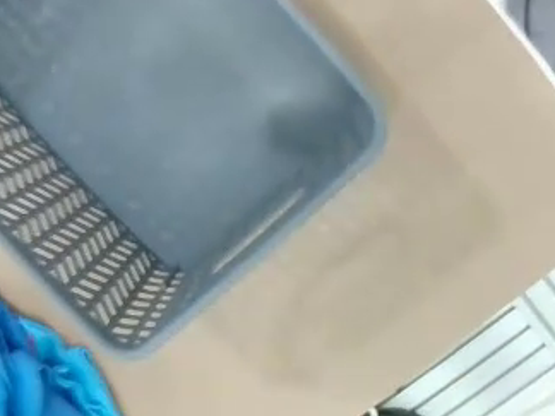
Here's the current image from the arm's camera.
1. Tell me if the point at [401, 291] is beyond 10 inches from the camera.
Yes
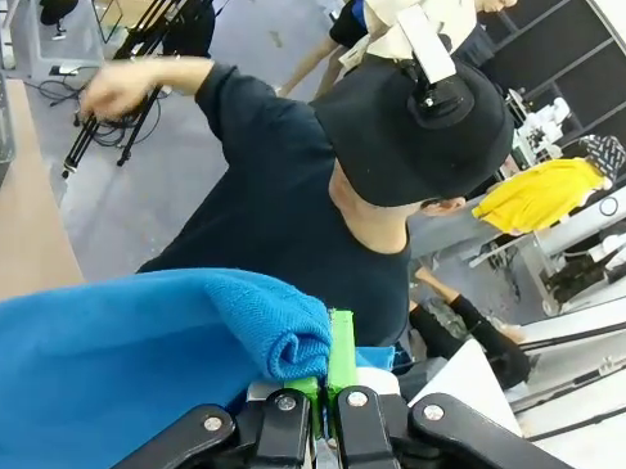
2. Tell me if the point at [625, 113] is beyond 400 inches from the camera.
No
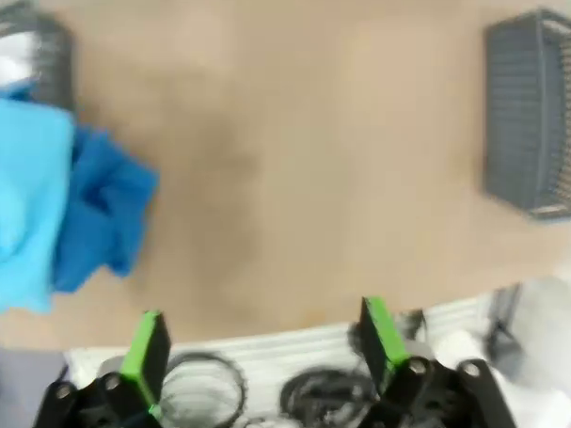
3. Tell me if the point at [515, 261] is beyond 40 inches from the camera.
No
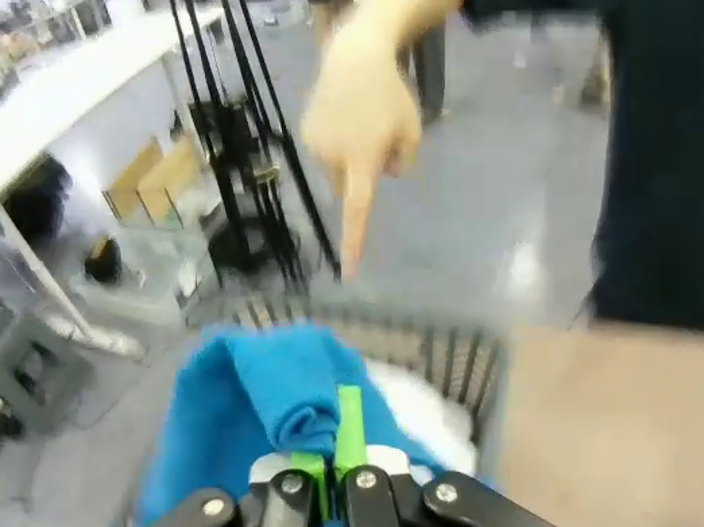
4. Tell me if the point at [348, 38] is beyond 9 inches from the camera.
Yes
